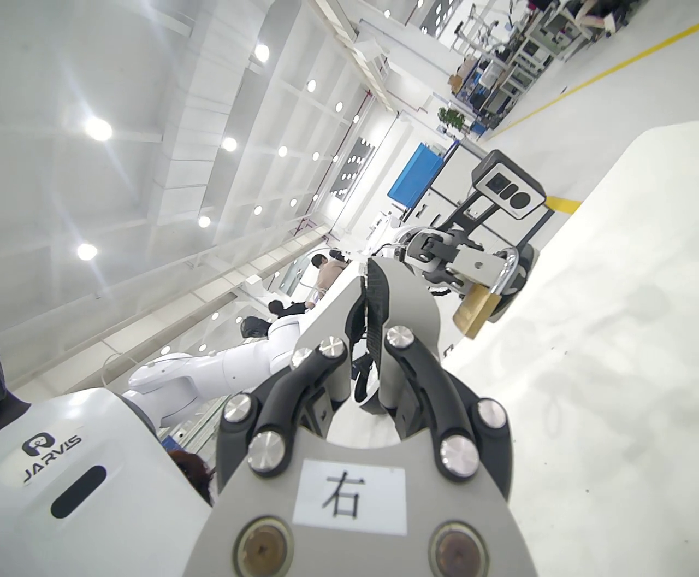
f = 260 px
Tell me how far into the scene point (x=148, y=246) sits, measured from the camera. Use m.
3.483 meters.
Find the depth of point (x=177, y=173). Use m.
3.137 meters.
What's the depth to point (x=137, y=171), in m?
2.813 meters.
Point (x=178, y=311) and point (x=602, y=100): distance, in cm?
614.8 centimeters.
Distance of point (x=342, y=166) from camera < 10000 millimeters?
Yes.
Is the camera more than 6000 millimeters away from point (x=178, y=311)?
No.
